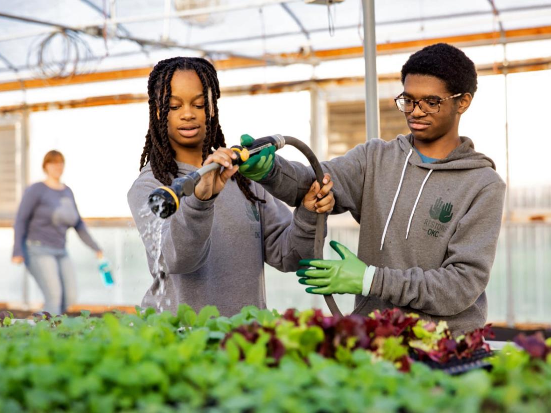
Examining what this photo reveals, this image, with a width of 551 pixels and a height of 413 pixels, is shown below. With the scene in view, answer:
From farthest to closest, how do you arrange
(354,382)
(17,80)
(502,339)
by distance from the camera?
(17,80) → (502,339) → (354,382)

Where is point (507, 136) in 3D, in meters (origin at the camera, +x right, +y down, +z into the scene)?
(1.83, -0.55, 5.44)

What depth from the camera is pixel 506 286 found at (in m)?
5.43

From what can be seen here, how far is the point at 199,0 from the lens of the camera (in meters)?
5.04

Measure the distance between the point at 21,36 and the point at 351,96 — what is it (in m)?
2.69

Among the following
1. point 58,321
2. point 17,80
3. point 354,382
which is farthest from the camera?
point 17,80

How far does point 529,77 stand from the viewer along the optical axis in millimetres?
5328

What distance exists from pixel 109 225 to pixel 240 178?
501cm

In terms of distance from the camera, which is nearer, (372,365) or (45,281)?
(372,365)

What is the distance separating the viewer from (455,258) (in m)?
1.72

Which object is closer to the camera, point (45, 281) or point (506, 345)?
point (506, 345)

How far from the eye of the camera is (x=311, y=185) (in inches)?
72.4

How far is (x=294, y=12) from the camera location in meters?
5.47

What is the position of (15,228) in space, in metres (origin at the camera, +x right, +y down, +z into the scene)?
(-1.90, 0.16, 5.09)

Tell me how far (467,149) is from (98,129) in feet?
17.7

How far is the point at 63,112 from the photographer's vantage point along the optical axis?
6907 mm

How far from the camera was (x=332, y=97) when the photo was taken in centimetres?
591

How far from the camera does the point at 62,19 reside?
19.4ft

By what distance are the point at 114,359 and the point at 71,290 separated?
450 centimetres

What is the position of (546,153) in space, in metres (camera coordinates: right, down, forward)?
(2.10, -0.41, 5.35)

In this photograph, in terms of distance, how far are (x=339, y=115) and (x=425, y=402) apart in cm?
524

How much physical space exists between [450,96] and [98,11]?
4.55 m
